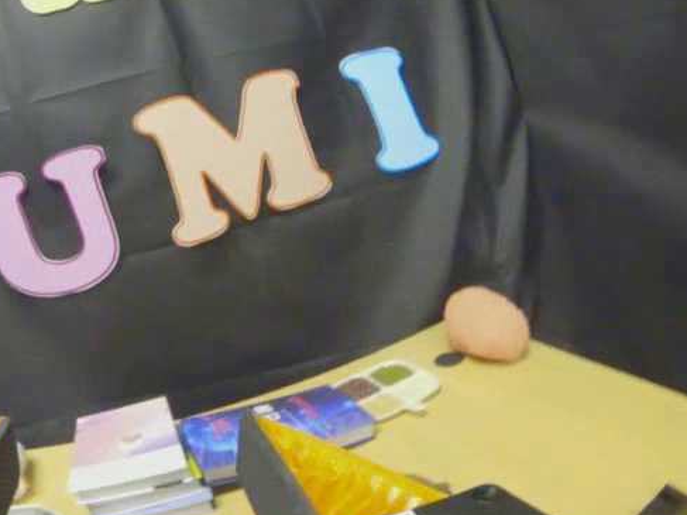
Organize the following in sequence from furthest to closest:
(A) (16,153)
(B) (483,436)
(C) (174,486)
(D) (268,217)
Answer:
(D) (268,217) → (A) (16,153) → (B) (483,436) → (C) (174,486)

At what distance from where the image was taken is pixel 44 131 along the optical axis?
2.441 feet

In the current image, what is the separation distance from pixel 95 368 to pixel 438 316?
0.815 meters

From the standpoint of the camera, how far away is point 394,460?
0.592 metres

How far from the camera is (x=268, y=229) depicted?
972 millimetres

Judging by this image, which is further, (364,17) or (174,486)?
(364,17)

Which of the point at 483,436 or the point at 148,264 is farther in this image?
the point at 148,264

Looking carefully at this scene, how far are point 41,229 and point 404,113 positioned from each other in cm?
89.0

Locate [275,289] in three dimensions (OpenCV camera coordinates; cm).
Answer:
(-14.5, 8.0, 99.2)

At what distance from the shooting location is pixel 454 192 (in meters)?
1.137

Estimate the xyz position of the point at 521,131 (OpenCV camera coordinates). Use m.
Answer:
(0.553, -0.382, 1.237)

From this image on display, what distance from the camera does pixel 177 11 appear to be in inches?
33.22

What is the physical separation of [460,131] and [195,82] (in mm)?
672

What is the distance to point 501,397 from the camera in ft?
2.305

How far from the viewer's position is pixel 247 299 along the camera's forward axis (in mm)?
967

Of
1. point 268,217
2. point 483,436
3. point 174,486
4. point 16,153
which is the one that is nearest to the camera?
point 174,486

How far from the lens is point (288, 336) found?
3.338 feet

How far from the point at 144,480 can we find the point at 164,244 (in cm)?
55.5

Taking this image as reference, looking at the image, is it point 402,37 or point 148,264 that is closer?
point 148,264

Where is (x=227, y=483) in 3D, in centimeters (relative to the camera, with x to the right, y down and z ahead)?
(-12.8, 36.3, 56.8)

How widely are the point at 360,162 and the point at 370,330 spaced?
1.446 ft

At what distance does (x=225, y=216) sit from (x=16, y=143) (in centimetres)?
47.0

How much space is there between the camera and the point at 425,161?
1.130 metres
